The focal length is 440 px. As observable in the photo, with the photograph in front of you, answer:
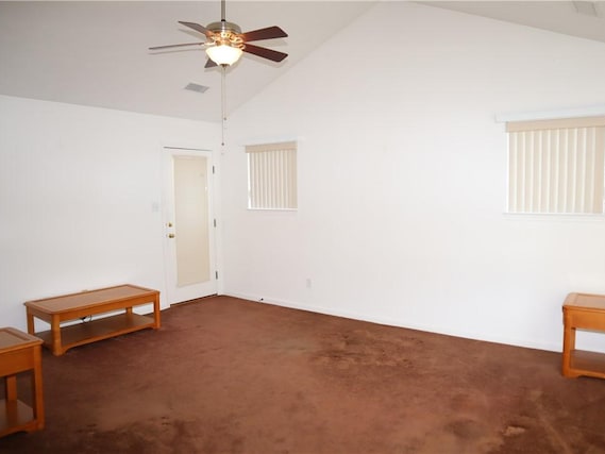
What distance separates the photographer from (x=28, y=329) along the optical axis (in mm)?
4465

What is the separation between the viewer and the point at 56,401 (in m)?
3.34

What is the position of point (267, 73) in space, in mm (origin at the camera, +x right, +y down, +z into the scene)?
(-435, -1908, 5526)

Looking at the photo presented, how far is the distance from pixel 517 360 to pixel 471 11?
3.22m

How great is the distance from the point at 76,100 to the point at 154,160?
44.0 inches

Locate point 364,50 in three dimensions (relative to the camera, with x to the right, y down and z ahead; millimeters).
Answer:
(694, -1983, 4951)

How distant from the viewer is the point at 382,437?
2.77 meters

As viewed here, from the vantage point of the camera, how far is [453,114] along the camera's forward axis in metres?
4.40

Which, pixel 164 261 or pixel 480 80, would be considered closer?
pixel 480 80

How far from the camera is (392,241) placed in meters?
4.89

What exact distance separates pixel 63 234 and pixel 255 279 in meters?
2.44

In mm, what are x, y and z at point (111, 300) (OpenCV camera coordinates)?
(-1932, 741, 4529)

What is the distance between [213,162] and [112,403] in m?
3.74

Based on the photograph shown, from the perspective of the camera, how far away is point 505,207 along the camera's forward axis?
4.17 meters

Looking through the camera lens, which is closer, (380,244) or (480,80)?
(480,80)

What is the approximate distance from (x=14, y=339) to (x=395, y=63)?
13.8ft

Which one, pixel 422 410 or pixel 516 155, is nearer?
pixel 422 410

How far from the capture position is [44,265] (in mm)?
4655

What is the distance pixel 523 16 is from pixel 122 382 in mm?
4492

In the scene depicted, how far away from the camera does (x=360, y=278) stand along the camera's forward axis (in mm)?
5182

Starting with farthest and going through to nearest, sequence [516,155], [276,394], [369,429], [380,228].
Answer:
[380,228], [516,155], [276,394], [369,429]

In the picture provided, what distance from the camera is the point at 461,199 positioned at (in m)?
4.40

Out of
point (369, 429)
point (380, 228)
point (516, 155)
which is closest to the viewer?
point (369, 429)
